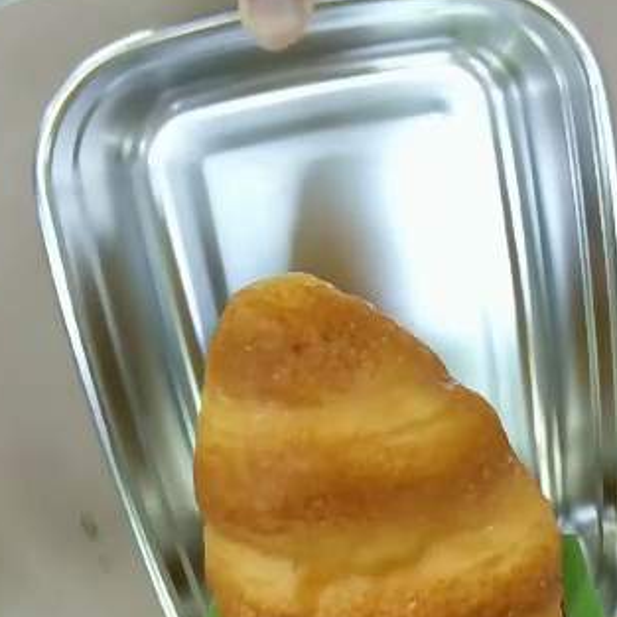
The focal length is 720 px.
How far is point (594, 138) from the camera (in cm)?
14.4
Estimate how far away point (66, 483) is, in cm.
22.7
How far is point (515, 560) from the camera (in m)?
0.099
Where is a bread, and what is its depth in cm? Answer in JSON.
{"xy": [383, 541], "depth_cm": 9.5}
